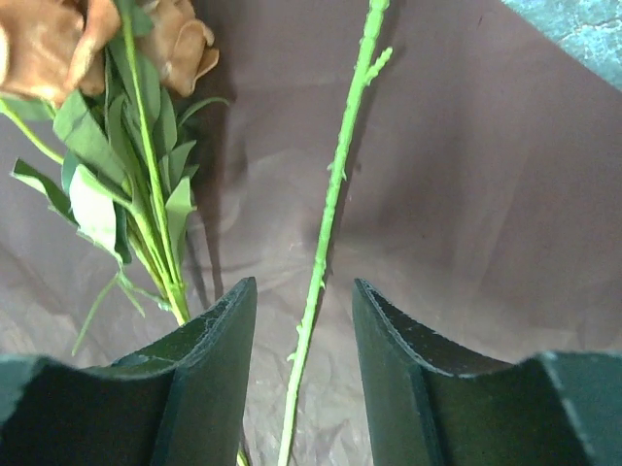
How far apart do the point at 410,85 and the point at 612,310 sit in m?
0.11

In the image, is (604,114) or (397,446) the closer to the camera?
(397,446)

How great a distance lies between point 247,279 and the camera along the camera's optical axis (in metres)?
0.14

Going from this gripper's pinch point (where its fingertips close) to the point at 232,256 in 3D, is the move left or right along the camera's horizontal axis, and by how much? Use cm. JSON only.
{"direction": "left", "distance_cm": 3.7}

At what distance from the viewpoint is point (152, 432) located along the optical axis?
56 millimetres

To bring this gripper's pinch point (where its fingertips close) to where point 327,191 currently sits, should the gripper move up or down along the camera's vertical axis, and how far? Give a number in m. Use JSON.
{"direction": "up", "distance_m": 0.040}

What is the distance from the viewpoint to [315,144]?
16.8 centimetres

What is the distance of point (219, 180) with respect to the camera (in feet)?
0.62

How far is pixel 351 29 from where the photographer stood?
0.501ft

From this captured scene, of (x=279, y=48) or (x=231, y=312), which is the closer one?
(x=231, y=312)

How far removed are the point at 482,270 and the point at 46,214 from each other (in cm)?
25.1

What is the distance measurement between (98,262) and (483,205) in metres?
0.21

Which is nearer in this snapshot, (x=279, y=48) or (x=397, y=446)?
(x=397, y=446)

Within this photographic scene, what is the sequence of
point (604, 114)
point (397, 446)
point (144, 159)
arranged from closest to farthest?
point (397, 446), point (604, 114), point (144, 159)

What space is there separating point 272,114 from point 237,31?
1.57 inches

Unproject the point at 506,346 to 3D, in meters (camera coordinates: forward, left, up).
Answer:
(0.155, -0.081, -0.046)

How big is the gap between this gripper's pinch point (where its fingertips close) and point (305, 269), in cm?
3.4

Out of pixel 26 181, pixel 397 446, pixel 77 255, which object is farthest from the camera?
pixel 77 255

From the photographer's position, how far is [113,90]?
0.14 m

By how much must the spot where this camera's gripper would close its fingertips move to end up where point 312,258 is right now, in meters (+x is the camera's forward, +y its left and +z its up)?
(0.031, -0.003, 0.009)

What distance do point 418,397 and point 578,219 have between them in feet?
0.38

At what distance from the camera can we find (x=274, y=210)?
0.596 ft

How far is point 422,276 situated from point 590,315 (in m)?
0.06

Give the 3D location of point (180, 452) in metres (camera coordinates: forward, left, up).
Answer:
(0.066, 0.022, -0.038)

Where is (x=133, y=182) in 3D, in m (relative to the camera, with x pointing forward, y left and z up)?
(0.153, 0.071, 0.021)

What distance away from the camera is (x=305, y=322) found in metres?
0.19

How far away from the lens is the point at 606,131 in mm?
129
